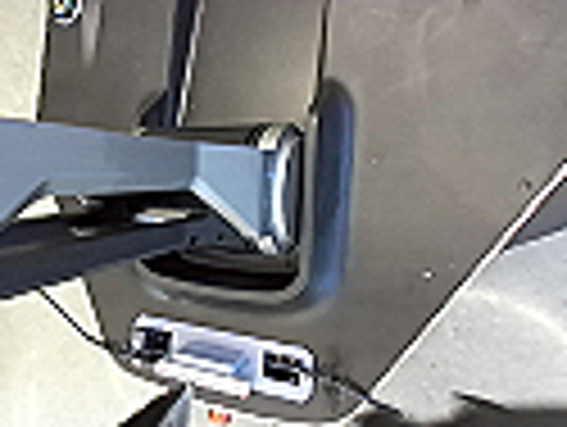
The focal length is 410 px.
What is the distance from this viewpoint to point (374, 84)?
39.1 cm

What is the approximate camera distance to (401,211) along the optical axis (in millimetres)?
376

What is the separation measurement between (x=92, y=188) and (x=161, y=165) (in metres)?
0.051

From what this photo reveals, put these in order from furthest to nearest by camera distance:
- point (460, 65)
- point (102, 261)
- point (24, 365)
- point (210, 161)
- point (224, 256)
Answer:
point (24, 365), point (224, 256), point (460, 65), point (210, 161), point (102, 261)

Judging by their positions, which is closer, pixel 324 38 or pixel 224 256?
pixel 324 38

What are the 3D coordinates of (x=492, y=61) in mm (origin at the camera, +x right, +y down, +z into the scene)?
(179, -131, 363)

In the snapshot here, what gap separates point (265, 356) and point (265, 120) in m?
0.256

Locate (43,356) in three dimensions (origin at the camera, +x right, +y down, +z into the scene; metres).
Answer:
(-0.592, 0.353, 0.978)

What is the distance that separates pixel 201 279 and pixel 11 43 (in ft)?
2.940

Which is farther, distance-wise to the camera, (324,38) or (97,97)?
(97,97)

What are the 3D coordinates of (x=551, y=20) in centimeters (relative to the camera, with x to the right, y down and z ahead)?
(22.0, -15.9, 34.9)

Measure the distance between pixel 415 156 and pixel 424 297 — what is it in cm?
12.5

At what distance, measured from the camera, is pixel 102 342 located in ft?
1.616

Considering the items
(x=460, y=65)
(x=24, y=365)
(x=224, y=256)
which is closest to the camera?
(x=460, y=65)

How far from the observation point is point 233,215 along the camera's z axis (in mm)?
308

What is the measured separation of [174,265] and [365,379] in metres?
0.244

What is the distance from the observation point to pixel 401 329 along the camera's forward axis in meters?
0.370

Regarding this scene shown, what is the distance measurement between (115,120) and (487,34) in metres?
0.419

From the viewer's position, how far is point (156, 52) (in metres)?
0.495

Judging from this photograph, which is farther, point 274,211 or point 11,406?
point 11,406

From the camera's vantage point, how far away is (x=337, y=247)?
387 millimetres

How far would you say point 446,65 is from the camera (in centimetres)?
37.4

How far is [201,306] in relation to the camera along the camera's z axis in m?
0.455
